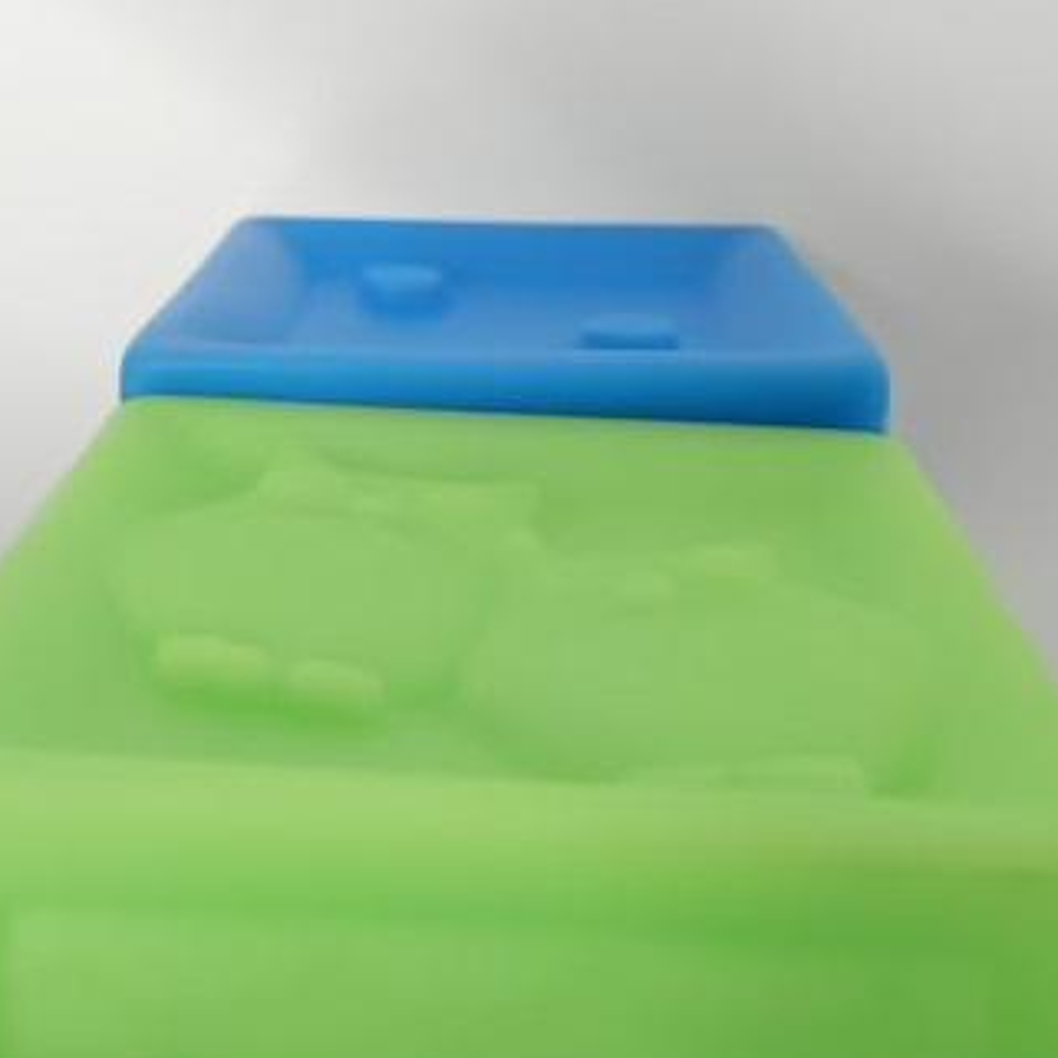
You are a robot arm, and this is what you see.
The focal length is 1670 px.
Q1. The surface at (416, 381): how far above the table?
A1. 5.0cm

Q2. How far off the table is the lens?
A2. 16.3cm

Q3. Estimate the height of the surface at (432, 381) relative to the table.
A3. 5.0cm

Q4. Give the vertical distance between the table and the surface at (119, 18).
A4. 0.0cm

